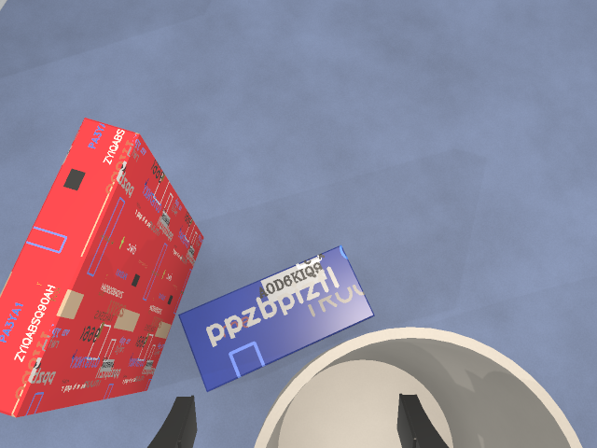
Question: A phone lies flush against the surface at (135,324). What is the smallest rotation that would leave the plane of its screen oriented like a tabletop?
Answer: ~90 deg

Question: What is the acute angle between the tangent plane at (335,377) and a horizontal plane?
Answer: ~0 deg

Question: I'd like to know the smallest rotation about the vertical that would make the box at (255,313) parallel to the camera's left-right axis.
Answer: ~24 deg

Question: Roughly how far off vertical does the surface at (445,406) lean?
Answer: ~9 deg

